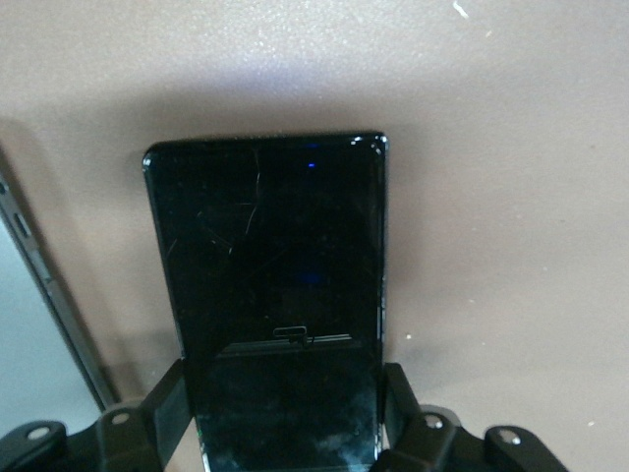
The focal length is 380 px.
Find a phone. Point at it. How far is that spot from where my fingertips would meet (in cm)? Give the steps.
Where the fingertips would meet: pixel (291, 376), depth: about 16.4 cm
Phone: pixel (269, 223), depth: about 11.4 cm
Ahead = object depth - fingertip depth = 11.4 - 16.4 = -5.0 cm
Right of the fingertips: about -0.3 cm
Down from the fingertips: about -6.4 cm
Distance = sqrt(ahead^2 + right^2 + down^2) = sqrt((-5.0)^2 + (-0.3)^2 + (-6.4)^2) = 8.1 cm
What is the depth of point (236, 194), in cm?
11.1
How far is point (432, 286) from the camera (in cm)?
13.9
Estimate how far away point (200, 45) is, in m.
0.11
